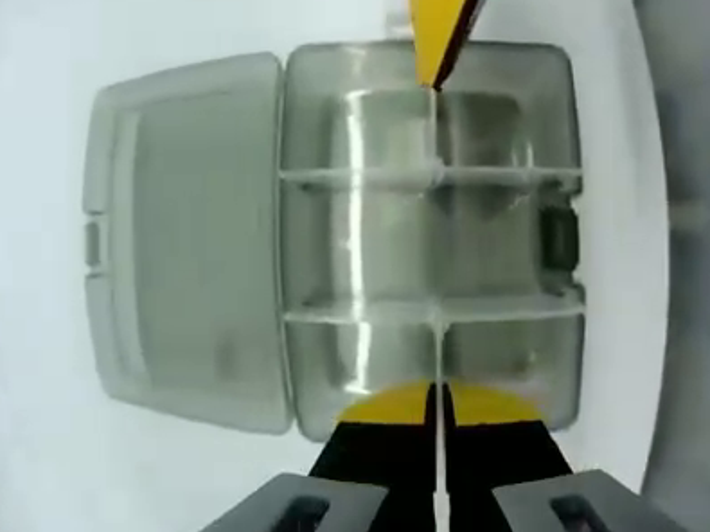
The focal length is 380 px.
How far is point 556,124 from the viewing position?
13.8cm

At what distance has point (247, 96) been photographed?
0.517 ft

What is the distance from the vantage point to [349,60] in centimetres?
14.2

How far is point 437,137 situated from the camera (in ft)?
0.573

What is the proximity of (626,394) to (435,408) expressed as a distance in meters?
0.154

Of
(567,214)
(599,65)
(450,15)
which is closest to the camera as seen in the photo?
(450,15)

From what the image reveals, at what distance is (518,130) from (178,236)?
0.182m

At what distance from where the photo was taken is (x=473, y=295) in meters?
0.179

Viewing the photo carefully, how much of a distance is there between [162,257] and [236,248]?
0.166 ft

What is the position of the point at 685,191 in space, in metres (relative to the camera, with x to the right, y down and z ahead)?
(0.199, -0.040, 0.164)

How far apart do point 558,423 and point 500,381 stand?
1.81 inches

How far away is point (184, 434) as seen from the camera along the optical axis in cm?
21.3

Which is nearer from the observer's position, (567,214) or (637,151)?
(567,214)

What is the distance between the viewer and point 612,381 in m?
0.173

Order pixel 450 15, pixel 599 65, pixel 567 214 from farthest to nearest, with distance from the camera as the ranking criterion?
pixel 599 65 > pixel 567 214 > pixel 450 15

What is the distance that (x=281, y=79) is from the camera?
0.138 m

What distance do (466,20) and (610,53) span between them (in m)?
0.168

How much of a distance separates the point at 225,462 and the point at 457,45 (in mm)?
247

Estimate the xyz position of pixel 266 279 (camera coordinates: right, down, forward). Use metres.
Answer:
(-0.040, 0.007, 0.168)

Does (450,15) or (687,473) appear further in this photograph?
(687,473)

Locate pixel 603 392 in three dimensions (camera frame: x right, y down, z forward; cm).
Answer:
(13.5, 7.7, 17.4)

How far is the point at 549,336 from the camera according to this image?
175 millimetres

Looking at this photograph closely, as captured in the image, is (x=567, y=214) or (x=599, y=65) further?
(x=599, y=65)
